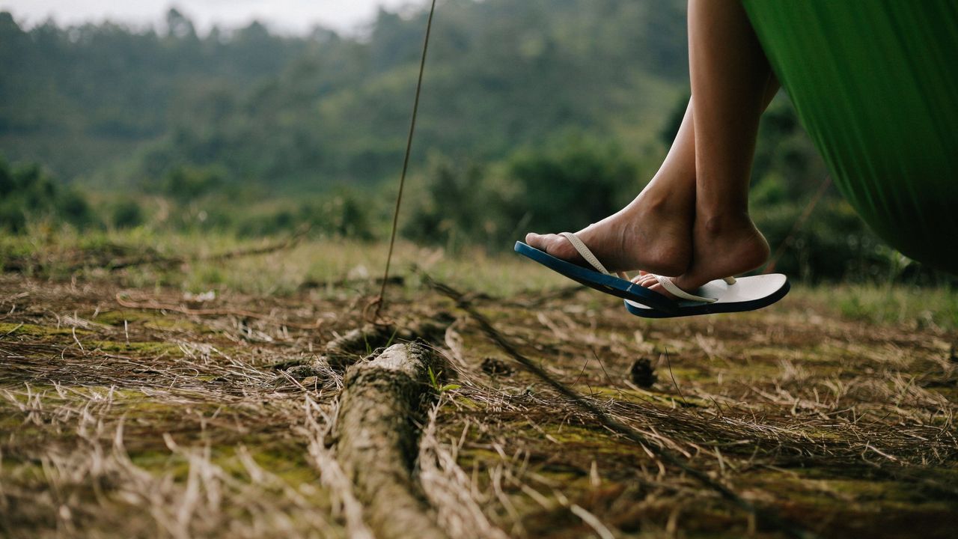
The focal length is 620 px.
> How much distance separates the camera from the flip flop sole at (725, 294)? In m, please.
Approximately 0.901 m
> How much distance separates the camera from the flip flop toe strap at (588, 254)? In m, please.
Approximately 0.891 m
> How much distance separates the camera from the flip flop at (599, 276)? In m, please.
Approximately 0.863 m
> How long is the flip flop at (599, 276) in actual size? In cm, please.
Approximately 24.4 cm
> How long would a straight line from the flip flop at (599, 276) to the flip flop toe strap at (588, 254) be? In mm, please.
Approximately 44 mm
